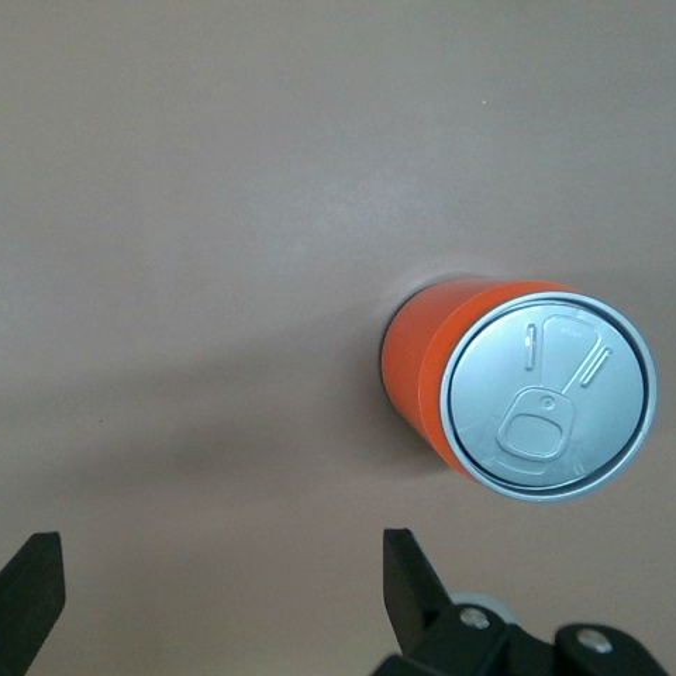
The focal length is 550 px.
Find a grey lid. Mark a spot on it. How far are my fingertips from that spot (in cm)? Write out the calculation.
Where the fingertips would meet: pixel (223, 538), depth ≈ 16.4 cm
Grey lid: pixel (548, 387), depth ≈ 41.7 cm
Forward = object depth − fingertip depth = 41.7 − 16.4 = 25.3 cm
Right of the fingertips ≈ 23.3 cm
Down from the fingertips ≈ -2.3 cm
Distance = √(forward² + right² + down²) = √(25.3² + 23.3² + (-2.3)²) = 34.5 cm
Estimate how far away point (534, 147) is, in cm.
58.1
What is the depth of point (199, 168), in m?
0.600
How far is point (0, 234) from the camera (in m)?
0.620
